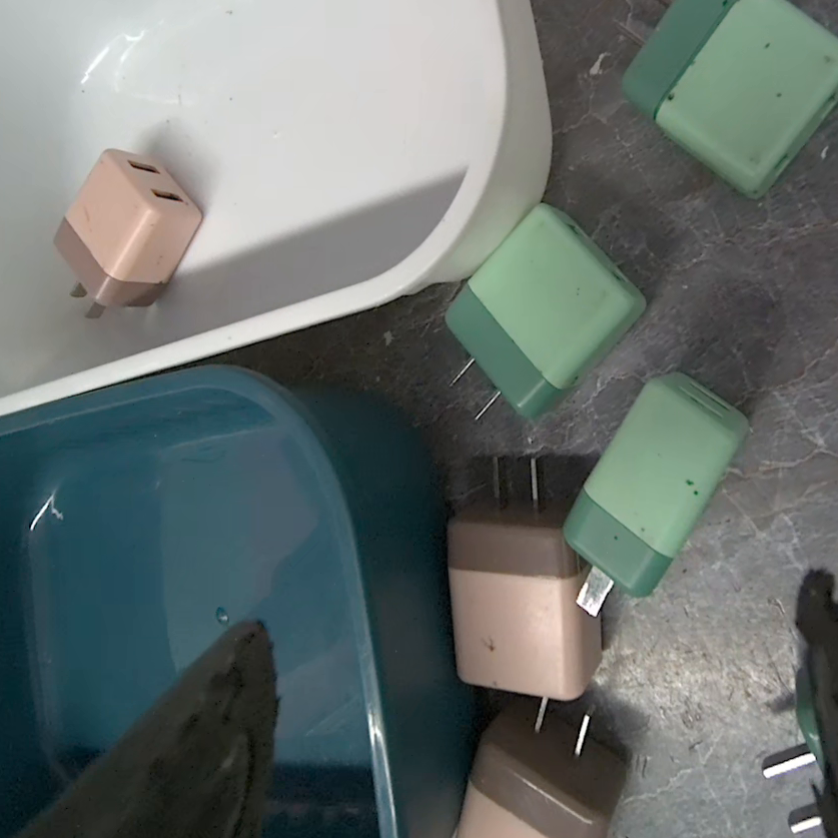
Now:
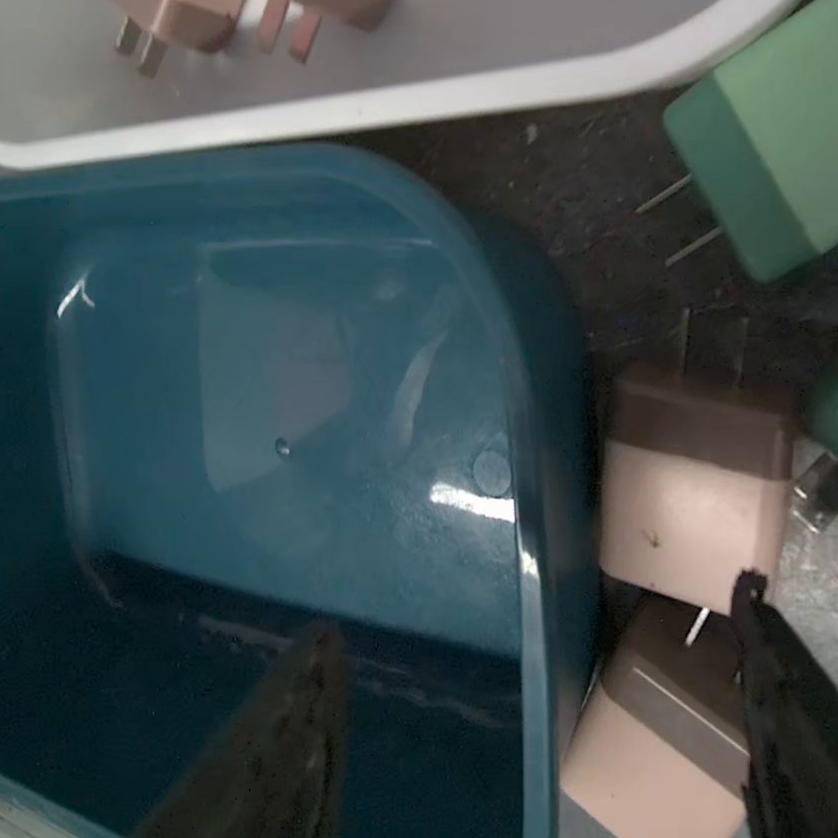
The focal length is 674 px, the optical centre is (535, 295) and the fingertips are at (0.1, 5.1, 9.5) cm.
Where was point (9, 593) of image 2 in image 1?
out of view
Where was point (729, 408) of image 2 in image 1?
[524, 529]
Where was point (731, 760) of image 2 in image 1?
[570, 827]
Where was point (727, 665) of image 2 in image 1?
[569, 741]
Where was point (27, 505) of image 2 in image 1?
[1, 714]
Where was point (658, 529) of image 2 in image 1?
[492, 636]
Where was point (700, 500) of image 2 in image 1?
[516, 605]
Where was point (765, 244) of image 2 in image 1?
[526, 400]
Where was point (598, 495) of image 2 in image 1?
[451, 617]
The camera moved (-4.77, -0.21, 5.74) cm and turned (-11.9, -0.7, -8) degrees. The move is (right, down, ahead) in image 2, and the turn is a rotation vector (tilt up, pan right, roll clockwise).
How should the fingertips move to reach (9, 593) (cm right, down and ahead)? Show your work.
In image 1: out of view, so can't triangulate
Depth ≈ 25.0 cm
Right of the camera ≈ -19.6 cm
Down from the camera ≈ 10.3 cm
From the fingertips = (right, down, depth) − fingertips = (-19.6, 10.3, 25.0) − (0.1, 5.1, 9.5) = (-19.7, 5.2, 15.5) cm
Would the fingertips close on that exact spot? no
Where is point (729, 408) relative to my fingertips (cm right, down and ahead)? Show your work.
In image 1: (524, 529)
Lens distortion: small
Corrected for the turn = (524, 529) rotated by (11.9, 0.7, 8) degrees = (511, 378)
Disparity in x = 511 − 729 = -218 px
Pixels from centre = 511 − 535 = -24 px
Depth = (focal length × move right − pixels from centre × move ahead) ÷ disparity = (674 × (-4.77) − (-24) × 5.74) ÷ (-218) = (-3214.98 − (-137.76)) ÷ (-218) = -3077.22 ÷ (-218) = 14.1 cm
Right of the camera ≈ 4.1 cm
Down from the camera ≈ 2.2 cm
From the fingertips = (right, down, depth) − fingertips = (4.1, 2.2, 14.1) − (0.1, 5.1, 9.5) = (4.0, -2.9, 4.6) cm
Would the fingertips close on that exact spot? no
